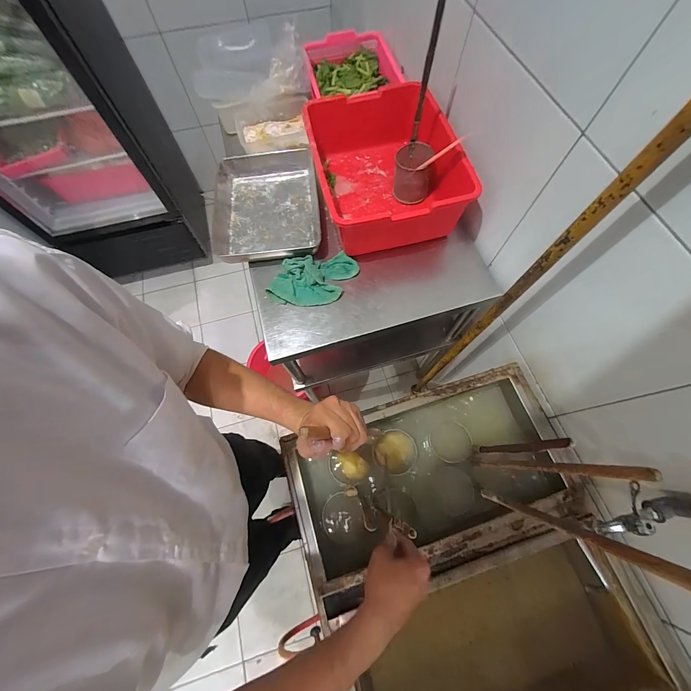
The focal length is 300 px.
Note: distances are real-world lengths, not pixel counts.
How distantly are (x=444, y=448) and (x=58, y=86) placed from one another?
5.351ft

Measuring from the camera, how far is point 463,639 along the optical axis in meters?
0.640

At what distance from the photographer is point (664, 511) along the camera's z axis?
1.554 feet

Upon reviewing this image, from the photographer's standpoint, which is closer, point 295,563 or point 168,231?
point 295,563

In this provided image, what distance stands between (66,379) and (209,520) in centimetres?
25.5

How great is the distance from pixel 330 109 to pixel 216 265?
1173 mm

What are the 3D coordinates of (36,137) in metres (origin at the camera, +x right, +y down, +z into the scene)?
(-1.099, -0.741, 1.054)

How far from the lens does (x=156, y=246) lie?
1480 mm

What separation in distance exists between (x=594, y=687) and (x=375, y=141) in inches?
53.17

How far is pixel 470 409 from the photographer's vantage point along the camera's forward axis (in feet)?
2.479

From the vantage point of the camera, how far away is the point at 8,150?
41.81 inches

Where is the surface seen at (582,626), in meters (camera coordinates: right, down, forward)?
(0.573, 0.679, 0.716)

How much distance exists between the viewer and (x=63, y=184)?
119.9 cm

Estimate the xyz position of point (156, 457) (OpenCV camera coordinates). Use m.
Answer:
(-0.197, 0.117, 0.309)

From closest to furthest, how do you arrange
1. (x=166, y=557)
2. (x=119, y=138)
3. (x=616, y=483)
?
(x=166, y=557) < (x=616, y=483) < (x=119, y=138)

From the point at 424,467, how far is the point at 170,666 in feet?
1.731

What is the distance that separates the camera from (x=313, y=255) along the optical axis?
769mm

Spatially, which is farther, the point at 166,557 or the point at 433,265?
the point at 433,265

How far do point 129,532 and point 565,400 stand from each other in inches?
31.18

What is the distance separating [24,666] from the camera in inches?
7.20

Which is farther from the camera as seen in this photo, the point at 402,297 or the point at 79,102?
the point at 79,102

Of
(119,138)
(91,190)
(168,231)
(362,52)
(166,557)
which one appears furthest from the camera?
(168,231)

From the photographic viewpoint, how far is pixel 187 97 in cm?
148.1
